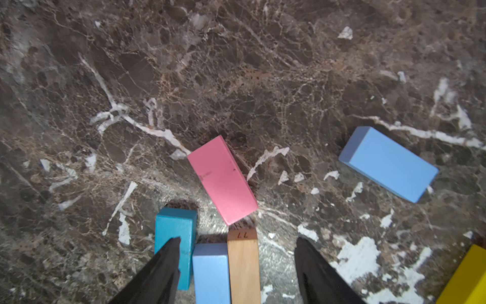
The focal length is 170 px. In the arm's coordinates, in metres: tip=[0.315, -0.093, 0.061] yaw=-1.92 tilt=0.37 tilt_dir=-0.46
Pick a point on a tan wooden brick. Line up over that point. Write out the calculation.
Tan wooden brick: pixel (243, 266)
Going straight down, the gripper lands at: (235, 216)
Offset right in the picture ≈ 0.006 m
Offset up in the picture ≈ -0.040 m
Picture right, in the arm's axes = (cos(yaw), sin(yaw)) = (cos(-1.92), sin(-1.92)) = (-0.342, -0.940)
Picture up, in the arm's axes = (-sin(yaw), cos(yaw)) = (0.940, -0.342)
Move = offset right × picture right + offset up × picture up = 0.006 × (-0.342, -0.940) + (-0.040) × (0.940, -0.342) = (-0.040, 0.008) m
Goal = tip + move = (0.315, -0.093) + (-0.040, 0.008) = (0.275, -0.085) m
Length of the move = √((-0.040)² + 0.008²) = 0.041 m
Already lined up (within 0.02 m)? 0.041 ≥ 0.02, so no
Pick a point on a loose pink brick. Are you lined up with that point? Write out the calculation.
Loose pink brick: pixel (222, 180)
Going straight down, the gripper lands at: (235, 216)
Offset right in the picture ≈ -0.010 m
Offset up in the picture ≈ 0.026 m
Picture right, in the arm's axes = (cos(yaw), sin(yaw)) = (cos(-1.92), sin(-1.92)) = (-0.342, -0.940)
Picture up, in the arm's axes = (-sin(yaw), cos(yaw)) = (0.940, -0.342)
Move = offset right × picture right + offset up × picture up = -0.010 × (-0.342, -0.940) + 0.026 × (0.940, -0.342) = (0.028, 0.001) m
Goal = tip + move = (0.315, -0.093) + (0.028, 0.001) = (0.343, -0.092) m
Length of the move = √(0.028² + 0.001²) = 0.028 m
Lined up (within 0.02 m)? 0.028 ≥ 0.02, so no
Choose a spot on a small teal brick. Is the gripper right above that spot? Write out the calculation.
Small teal brick: pixel (175, 226)
Going straight down, the gripper lands at: (235, 216)
Offset right in the picture ≈ -0.047 m
Offset up in the picture ≈ -0.009 m
Picture right, in the arm's axes = (cos(yaw), sin(yaw)) = (cos(-1.92), sin(-1.92)) = (-0.342, -0.940)
Picture up, in the arm's axes = (-sin(yaw), cos(yaw)) = (0.940, -0.342)
Move = offset right × picture right + offset up × picture up = -0.047 × (-0.342, -0.940) + (-0.009) × (0.940, -0.342) = (0.008, 0.047) m
Goal = tip + move = (0.315, -0.093) + (0.008, 0.047) = (0.323, -0.046) m
Length of the move = √(0.008² + 0.047²) = 0.048 m
Lined up (within 0.02 m)? 0.048 ≥ 0.02, so no
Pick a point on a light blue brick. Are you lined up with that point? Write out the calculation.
Light blue brick: pixel (209, 271)
Going straight down, the gripper lands at: (235, 216)
Offset right in the picture ≈ -0.021 m
Offset up in the picture ≈ -0.045 m
Picture right, in the arm's axes = (cos(yaw), sin(yaw)) = (cos(-1.92), sin(-1.92)) = (-0.342, -0.940)
Picture up, in the arm's axes = (-sin(yaw), cos(yaw)) = (0.940, -0.342)
Move = offset right × picture right + offset up × picture up = -0.021 × (-0.342, -0.940) + (-0.045) × (0.940, -0.342) = (-0.035, 0.035) m
Goal = tip + move = (0.315, -0.093) + (-0.035, 0.035) = (0.280, -0.058) m
Length of the move = √((-0.035)² + 0.035²) = 0.049 m
Lined up (within 0.02 m)? 0.049 ≥ 0.02, so no
